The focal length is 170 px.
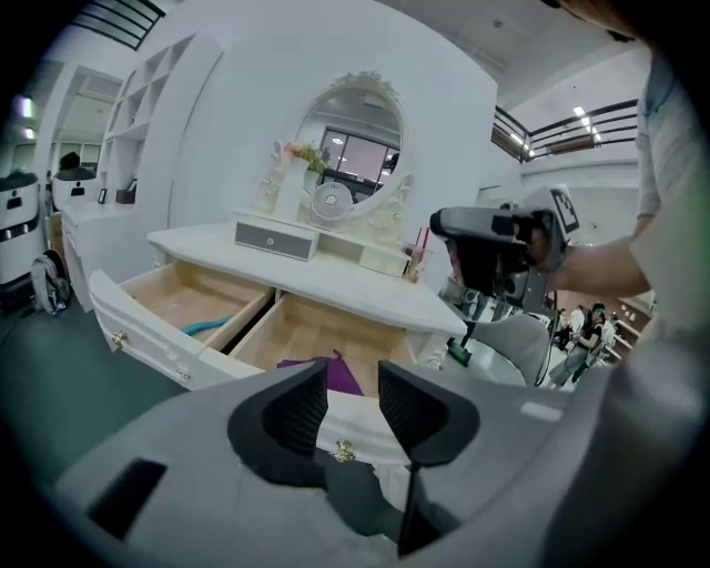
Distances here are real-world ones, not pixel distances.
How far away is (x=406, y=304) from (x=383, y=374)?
33.8 centimetres

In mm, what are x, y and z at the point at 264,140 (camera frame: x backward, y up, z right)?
(-574, 637, -406)

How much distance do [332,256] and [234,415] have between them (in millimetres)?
612

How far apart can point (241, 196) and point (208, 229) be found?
24.3cm

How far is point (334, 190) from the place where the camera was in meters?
0.58

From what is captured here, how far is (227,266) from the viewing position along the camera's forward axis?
338mm

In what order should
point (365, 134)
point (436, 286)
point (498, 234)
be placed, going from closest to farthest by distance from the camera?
point (498, 234), point (436, 286), point (365, 134)

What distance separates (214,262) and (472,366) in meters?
1.13

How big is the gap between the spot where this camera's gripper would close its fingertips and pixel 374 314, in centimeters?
24.3

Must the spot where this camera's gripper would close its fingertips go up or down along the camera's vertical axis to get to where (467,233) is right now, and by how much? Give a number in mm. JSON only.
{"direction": "up", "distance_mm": 99}

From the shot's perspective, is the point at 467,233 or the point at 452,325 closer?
the point at 467,233

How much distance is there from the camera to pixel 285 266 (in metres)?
0.42

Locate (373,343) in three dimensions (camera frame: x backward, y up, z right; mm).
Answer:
(-443, -175, 53)

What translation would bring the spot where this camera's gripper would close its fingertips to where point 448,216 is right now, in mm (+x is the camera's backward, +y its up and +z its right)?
(-35, 115, 84)

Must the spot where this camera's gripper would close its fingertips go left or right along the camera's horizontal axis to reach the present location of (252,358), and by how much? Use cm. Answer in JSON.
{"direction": "left", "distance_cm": 18.8}

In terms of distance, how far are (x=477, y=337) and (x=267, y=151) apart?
144.6 centimetres

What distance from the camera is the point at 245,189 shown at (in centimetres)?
64.8

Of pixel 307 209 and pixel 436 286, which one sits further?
pixel 436 286

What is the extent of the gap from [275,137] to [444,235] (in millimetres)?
846

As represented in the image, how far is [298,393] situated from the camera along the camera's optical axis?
7.4 cm

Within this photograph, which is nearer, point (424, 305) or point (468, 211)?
point (468, 211)

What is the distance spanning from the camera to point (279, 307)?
35.9 centimetres

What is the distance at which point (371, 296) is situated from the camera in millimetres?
399

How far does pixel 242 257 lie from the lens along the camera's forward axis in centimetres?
38.7

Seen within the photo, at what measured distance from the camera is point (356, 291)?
40.7 cm

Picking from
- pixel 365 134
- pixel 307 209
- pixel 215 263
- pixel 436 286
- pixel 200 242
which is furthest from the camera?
pixel 365 134

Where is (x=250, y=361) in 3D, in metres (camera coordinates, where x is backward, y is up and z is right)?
(-0.246, -0.140, -0.179)
